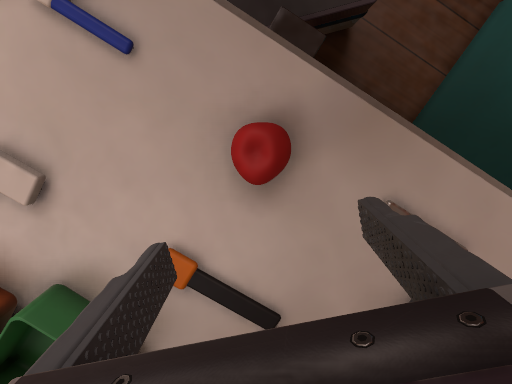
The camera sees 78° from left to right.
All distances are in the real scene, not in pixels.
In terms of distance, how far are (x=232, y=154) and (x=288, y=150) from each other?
0.152 feet

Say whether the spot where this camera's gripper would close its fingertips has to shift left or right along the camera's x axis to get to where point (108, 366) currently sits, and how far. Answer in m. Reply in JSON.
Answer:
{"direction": "left", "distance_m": 0.038}

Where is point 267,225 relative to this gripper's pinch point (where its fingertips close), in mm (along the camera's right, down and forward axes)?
(7, 5, 126)

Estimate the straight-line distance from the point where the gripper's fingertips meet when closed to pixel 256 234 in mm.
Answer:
130

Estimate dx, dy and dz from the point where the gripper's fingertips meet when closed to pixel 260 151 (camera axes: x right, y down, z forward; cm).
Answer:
(-0.1, -6.0, 7.0)

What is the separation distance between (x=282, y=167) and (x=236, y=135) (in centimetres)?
4.6

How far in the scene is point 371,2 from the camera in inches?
28.12

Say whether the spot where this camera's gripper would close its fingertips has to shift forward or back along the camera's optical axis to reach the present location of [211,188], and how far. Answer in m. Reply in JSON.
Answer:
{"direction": "forward", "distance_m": 0.119}

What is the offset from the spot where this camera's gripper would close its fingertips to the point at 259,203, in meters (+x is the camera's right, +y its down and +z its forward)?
(-0.001, -0.017, 0.121)

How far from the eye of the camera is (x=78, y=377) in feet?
0.23

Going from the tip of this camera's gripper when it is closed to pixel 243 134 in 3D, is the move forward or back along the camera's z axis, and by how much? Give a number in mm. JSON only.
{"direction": "forward", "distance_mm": 67}

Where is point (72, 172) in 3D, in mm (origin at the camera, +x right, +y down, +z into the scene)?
(-175, -19, 304)

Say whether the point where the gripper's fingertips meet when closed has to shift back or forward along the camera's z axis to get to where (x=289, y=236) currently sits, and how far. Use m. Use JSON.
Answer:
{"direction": "forward", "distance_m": 0.128}

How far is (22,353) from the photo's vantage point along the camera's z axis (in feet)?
1.16

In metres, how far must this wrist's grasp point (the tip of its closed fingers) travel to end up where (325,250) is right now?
0.15

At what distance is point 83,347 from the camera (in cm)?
10.2

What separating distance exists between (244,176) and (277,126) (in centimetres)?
4.9

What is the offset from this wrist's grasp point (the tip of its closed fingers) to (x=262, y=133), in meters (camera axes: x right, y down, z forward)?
(0.000, -0.073, 0.063)

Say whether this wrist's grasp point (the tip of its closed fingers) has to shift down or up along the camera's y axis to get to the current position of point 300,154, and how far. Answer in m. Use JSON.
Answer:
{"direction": "up", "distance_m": 0.062}

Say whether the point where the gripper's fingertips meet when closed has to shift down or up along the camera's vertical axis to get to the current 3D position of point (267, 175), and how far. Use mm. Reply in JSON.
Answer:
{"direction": "up", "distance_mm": 41}
